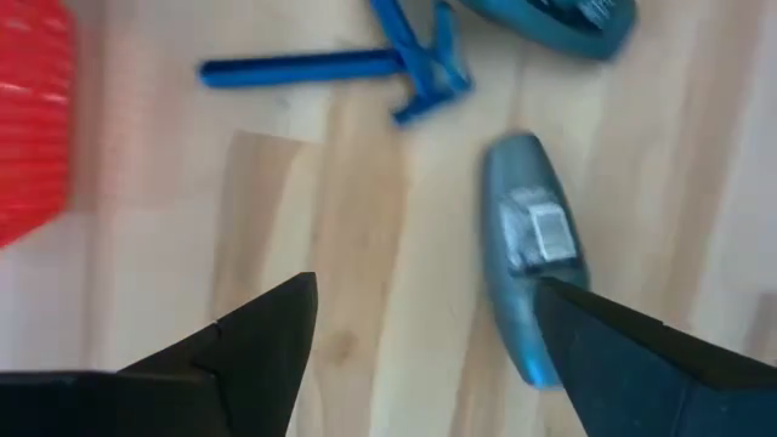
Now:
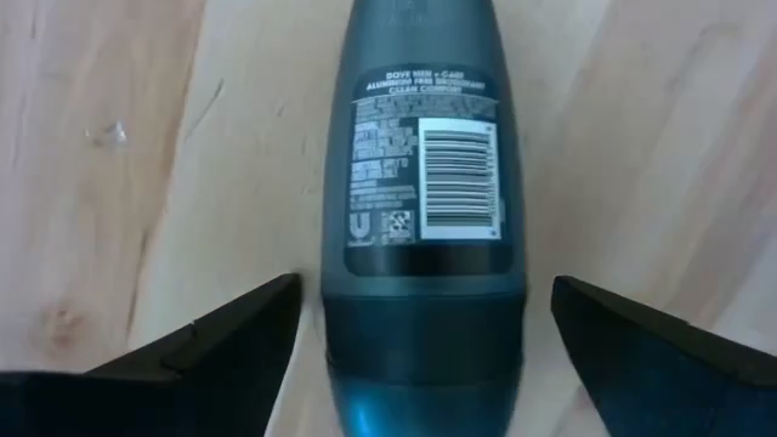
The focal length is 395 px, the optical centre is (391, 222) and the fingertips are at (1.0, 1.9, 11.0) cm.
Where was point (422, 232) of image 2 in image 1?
[544, 255]
